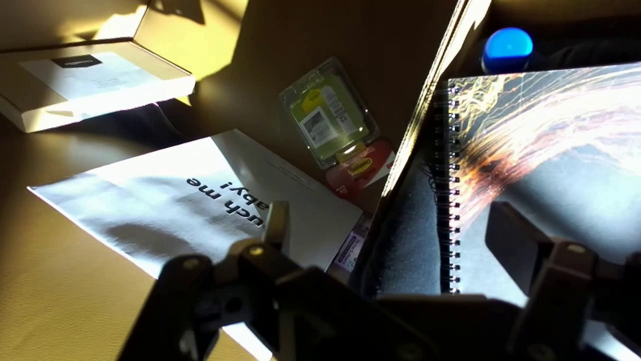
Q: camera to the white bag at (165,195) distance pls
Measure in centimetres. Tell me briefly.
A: The white bag at (165,195) appears at a camera distance of 36.0 cm.
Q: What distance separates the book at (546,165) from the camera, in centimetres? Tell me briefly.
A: The range from the camera to the book at (546,165) is 24.1 cm.
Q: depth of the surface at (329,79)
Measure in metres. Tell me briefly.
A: The surface at (329,79) lies at roughly 0.523 m from the camera.
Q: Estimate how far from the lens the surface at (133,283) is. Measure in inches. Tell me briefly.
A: The surface at (133,283) sits 11.5 in from the camera.
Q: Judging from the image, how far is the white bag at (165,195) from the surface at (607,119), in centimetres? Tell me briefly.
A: The distance of the white bag at (165,195) from the surface at (607,119) is about 36.1 cm.
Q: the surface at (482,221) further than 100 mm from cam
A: Yep.
